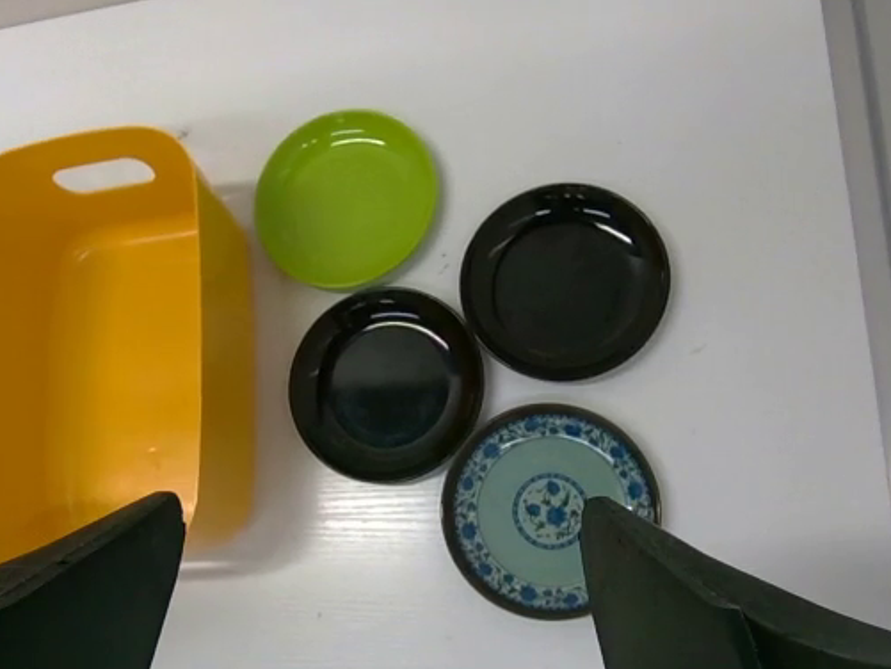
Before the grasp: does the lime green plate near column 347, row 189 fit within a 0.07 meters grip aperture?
nope

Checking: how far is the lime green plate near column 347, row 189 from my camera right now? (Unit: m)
around 0.57 meters

